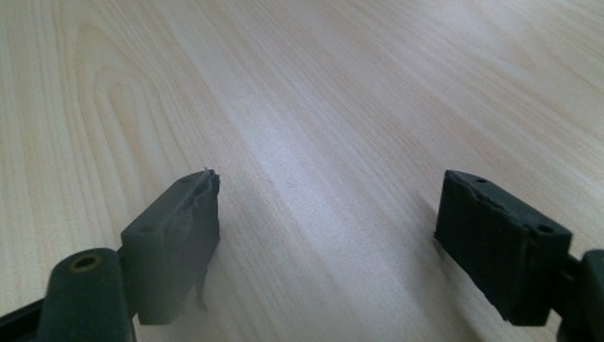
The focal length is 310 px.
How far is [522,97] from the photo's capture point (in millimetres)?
134

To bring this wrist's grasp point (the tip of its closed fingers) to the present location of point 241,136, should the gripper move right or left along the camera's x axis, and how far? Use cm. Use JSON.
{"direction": "left", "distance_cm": 3.3}

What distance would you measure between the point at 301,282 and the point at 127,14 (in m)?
0.166

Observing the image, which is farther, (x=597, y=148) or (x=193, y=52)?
(x=193, y=52)

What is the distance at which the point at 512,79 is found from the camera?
0.140 m

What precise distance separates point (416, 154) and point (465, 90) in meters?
0.043

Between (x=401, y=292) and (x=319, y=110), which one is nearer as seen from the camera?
(x=401, y=292)

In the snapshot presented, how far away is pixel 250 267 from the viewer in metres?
0.100

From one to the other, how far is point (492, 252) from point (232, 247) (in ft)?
0.245

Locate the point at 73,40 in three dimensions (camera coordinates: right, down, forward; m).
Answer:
(-0.115, -0.066, 0.155)

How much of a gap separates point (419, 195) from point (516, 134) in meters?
0.052

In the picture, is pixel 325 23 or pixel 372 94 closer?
pixel 372 94

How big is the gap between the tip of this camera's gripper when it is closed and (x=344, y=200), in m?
0.008

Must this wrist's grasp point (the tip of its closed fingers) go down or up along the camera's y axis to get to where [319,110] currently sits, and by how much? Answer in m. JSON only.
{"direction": "up", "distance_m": 0.032}

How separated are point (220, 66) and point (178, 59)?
21 mm

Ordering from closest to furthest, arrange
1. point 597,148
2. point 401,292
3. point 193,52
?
point 401,292, point 597,148, point 193,52

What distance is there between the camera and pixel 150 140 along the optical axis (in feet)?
0.411

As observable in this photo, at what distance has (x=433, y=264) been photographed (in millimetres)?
100

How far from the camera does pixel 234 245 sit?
0.104 m

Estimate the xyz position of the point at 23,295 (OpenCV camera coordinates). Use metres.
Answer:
(-0.087, 0.039, 0.096)

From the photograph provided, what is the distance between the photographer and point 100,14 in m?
0.166

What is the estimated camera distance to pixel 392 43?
0.152m

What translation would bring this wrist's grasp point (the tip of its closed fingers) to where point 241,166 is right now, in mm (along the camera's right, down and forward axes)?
(-32, -8, 7)

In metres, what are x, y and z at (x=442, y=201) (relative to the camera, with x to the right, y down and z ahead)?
(0.039, 0.009, 0.086)

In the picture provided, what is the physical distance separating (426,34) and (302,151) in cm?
9.3

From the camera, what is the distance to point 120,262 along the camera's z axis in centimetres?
6.0

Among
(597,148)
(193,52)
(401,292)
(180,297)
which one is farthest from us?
(193,52)
